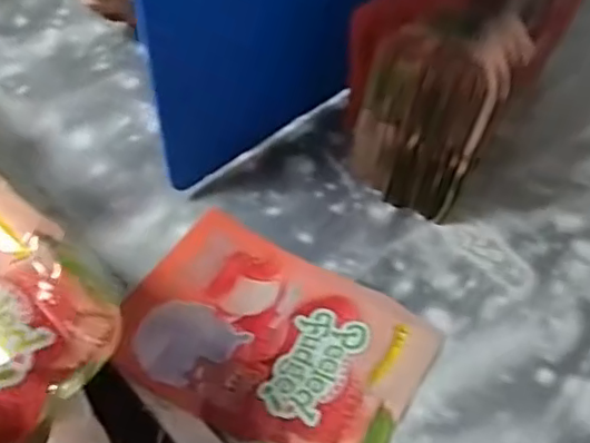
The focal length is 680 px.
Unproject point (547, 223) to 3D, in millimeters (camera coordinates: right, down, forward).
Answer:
(221, 2, 598)

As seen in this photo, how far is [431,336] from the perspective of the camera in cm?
52.5

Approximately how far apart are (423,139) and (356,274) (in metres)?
0.122

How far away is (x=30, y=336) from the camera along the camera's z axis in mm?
399

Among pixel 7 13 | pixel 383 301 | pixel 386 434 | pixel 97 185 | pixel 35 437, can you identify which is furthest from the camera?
pixel 7 13

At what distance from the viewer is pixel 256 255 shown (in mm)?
575

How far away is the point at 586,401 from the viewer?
0.492 meters

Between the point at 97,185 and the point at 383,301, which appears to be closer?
the point at 383,301

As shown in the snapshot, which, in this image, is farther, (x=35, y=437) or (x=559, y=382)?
(x=559, y=382)

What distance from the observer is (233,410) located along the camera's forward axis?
487mm

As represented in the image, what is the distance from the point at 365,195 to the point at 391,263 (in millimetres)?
76

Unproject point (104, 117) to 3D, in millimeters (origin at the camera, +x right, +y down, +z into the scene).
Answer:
(-191, -103, 694)

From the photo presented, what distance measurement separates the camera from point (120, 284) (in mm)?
564

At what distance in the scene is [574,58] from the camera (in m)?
0.715

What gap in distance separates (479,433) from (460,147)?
213 mm

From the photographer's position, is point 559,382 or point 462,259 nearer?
point 559,382

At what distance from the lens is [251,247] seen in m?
0.578

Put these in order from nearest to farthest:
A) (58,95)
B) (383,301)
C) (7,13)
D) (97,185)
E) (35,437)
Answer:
(35,437)
(383,301)
(97,185)
(58,95)
(7,13)

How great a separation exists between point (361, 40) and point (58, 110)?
1.074 ft

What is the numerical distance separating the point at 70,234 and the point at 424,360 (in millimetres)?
315

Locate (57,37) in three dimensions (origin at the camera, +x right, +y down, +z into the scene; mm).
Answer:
(-264, -204, 775)

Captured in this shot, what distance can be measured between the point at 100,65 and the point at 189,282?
313 millimetres

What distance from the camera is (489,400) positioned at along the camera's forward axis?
49.2 cm
